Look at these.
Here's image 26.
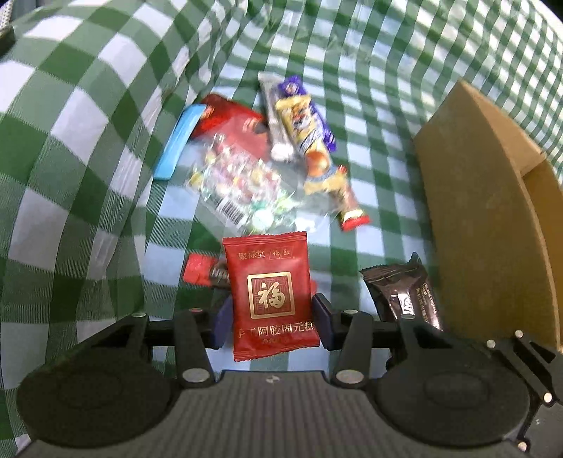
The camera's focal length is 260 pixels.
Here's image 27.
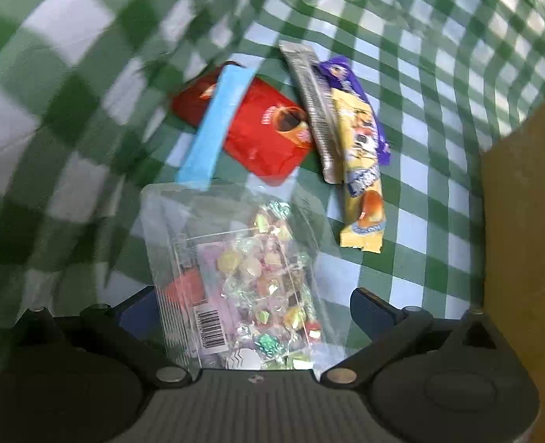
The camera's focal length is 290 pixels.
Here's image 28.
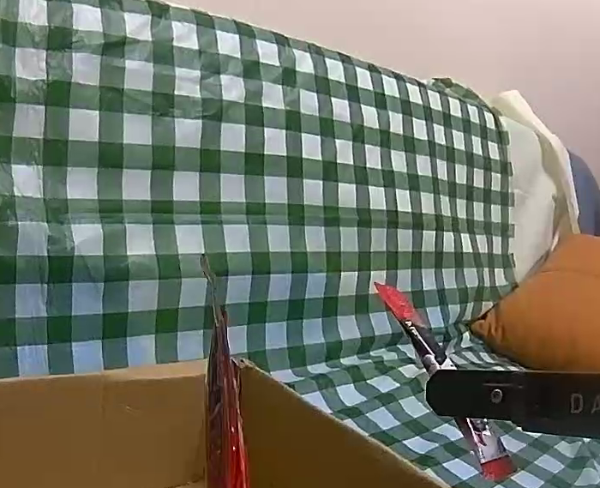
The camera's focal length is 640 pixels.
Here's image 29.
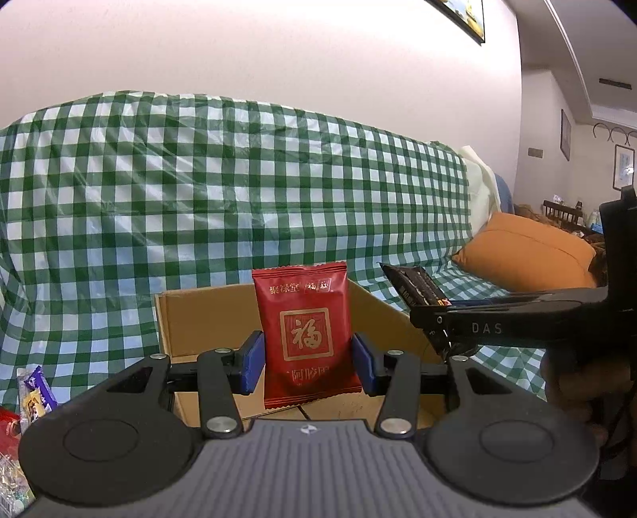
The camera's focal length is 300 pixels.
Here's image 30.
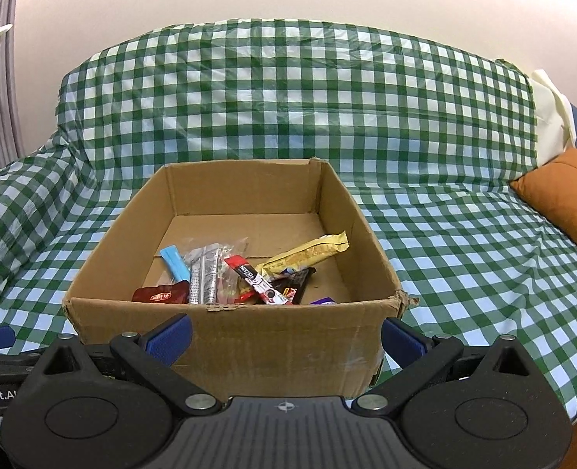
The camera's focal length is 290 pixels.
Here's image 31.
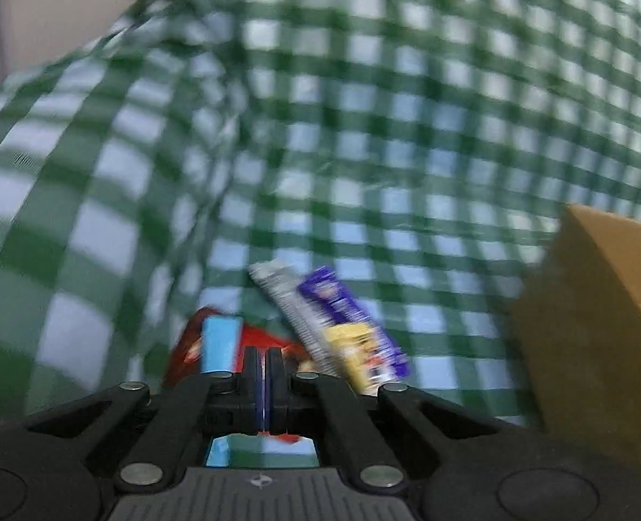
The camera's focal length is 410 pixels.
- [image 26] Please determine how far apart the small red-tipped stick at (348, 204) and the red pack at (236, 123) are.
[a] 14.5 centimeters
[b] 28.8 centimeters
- [a] 14.5 centimeters
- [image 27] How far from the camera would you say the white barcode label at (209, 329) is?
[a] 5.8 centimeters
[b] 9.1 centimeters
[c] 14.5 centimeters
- [c] 14.5 centimeters
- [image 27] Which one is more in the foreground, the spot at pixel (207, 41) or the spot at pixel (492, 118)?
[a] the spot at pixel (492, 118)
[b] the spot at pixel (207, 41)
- [b] the spot at pixel (207, 41)
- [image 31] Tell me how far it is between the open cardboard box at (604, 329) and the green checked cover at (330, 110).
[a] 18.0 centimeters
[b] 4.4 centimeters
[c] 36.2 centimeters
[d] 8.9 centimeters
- [c] 36.2 centimeters
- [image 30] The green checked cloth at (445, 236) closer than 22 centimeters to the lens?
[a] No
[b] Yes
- [a] No
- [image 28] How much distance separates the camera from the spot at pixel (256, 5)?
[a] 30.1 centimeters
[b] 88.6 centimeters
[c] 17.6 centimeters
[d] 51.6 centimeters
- [b] 88.6 centimeters
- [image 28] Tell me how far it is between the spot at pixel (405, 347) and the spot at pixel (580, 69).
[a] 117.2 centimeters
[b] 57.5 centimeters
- [a] 117.2 centimeters
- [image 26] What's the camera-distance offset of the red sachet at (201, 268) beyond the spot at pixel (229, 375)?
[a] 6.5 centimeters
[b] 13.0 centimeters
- [b] 13.0 centimeters
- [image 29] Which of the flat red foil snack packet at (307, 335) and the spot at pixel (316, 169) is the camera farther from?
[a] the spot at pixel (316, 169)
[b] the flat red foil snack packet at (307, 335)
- [a] the spot at pixel (316, 169)
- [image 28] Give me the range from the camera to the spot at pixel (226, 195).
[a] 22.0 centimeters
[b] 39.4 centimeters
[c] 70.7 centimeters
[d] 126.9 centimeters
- [c] 70.7 centimeters
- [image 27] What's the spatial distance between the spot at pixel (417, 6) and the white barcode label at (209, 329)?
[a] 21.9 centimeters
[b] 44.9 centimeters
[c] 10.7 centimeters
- [b] 44.9 centimeters
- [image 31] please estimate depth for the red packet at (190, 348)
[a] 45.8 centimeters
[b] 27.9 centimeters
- [b] 27.9 centimeters
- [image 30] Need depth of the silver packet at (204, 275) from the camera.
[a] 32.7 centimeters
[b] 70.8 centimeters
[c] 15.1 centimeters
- [a] 32.7 centimeters
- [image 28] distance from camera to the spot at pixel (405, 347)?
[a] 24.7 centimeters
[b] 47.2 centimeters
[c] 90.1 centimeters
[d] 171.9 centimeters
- [c] 90.1 centimeters
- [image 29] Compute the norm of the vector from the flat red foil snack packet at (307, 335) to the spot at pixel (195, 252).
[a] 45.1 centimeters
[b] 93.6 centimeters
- [a] 45.1 centimeters
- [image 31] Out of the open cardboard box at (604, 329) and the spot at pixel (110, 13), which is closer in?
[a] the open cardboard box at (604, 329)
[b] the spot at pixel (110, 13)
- [a] the open cardboard box at (604, 329)
